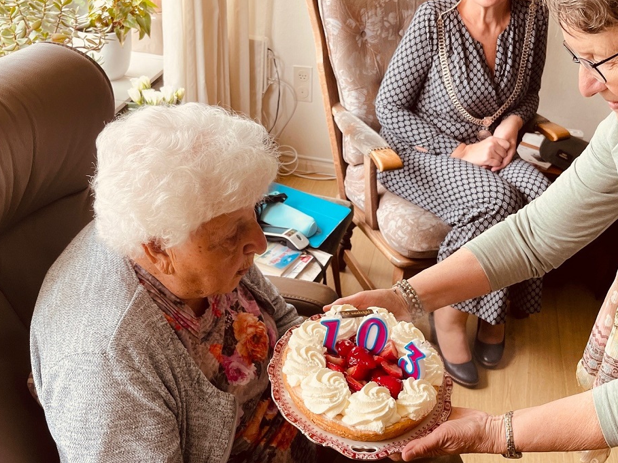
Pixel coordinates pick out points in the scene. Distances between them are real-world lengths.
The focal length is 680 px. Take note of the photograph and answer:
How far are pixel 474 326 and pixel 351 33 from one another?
1.25m

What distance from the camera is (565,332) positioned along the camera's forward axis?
272 cm

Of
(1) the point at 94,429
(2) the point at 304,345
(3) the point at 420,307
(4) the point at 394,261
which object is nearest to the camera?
(1) the point at 94,429

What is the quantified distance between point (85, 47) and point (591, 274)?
227 centimetres

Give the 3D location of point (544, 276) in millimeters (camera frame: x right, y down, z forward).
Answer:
(1043, 200, 2989)

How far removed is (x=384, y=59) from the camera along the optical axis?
8.85 ft

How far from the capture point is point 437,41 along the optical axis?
2.42 metres

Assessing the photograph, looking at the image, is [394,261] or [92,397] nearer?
[92,397]

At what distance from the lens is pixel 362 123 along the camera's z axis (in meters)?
2.50

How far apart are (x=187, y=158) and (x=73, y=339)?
32 cm

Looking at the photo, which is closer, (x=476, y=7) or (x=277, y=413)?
(x=277, y=413)

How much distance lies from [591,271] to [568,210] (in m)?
1.70

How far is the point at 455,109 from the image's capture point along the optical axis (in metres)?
2.46

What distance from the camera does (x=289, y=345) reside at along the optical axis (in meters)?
1.26

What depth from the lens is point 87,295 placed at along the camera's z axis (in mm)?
1049

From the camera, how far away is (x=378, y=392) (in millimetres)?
1191

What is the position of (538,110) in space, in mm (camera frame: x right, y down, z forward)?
(1161, -610, 3392)

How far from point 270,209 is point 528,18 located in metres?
1.22

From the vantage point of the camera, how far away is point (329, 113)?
2.62 meters

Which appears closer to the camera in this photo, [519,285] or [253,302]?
[253,302]

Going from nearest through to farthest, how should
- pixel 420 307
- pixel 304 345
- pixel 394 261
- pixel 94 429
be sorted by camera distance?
pixel 94 429, pixel 304 345, pixel 420 307, pixel 394 261

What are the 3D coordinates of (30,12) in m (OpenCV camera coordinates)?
(-0.86, -0.68, 2.10)

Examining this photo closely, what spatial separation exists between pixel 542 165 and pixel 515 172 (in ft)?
0.81
